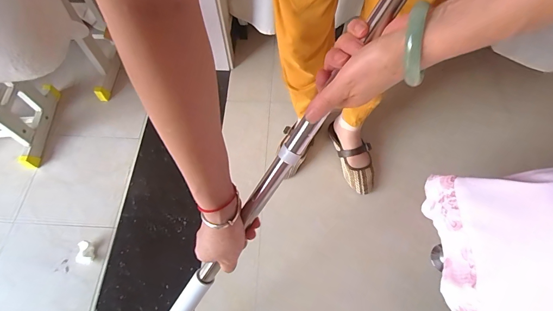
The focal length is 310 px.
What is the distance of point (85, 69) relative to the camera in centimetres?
117.7

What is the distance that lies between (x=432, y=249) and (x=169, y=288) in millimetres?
697

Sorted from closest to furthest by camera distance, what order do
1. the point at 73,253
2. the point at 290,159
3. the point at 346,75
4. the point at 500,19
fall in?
the point at 500,19 < the point at 346,75 < the point at 290,159 < the point at 73,253

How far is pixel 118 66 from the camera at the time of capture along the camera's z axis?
1152 mm

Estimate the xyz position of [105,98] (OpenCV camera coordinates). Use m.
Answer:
(-0.588, -0.197, 1.083)

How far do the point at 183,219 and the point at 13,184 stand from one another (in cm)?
59.3

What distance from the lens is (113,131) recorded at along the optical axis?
1.040 m

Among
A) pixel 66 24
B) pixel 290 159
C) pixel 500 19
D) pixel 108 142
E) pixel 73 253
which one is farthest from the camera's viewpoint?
pixel 108 142

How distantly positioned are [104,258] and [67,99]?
2.024 feet

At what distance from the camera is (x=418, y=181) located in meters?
0.941

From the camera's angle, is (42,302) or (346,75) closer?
(346,75)

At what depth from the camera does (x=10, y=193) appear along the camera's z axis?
992mm

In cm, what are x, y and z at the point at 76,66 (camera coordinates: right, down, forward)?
(-72.4, -32.2, 114.1)

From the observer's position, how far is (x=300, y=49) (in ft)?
2.001

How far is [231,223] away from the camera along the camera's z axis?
0.351m

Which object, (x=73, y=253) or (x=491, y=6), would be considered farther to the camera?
(x=73, y=253)

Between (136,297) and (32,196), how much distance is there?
47.0 centimetres

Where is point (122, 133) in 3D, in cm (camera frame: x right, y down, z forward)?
(-50.8, -7.3, 103.9)

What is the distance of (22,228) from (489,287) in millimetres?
1135

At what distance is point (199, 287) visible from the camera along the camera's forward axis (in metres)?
0.438

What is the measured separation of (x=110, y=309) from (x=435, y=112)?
43.98 inches

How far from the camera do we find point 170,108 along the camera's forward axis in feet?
0.877
